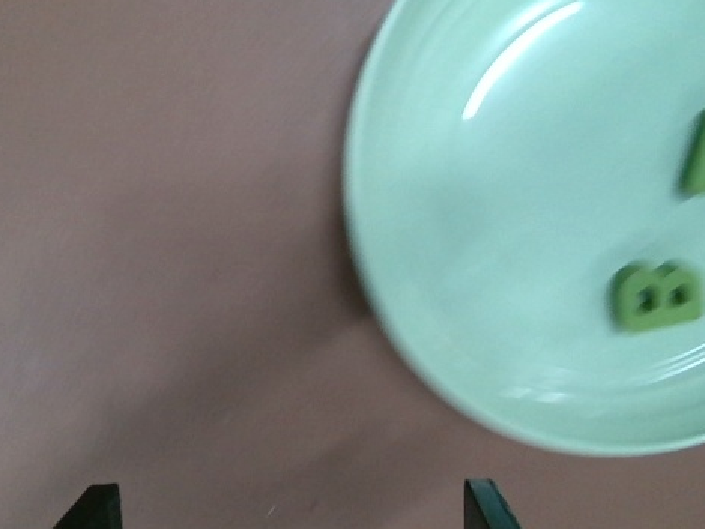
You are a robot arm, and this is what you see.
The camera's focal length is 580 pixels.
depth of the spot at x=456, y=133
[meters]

About 0.206m from the camera.

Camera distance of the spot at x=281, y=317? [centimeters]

Looks like 22.2cm.

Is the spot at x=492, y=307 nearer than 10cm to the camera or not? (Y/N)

N

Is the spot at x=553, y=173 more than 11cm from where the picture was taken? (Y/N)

Y

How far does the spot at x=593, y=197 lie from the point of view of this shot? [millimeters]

It's 213mm away.

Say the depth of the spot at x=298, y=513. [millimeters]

Somewhere near 238mm.

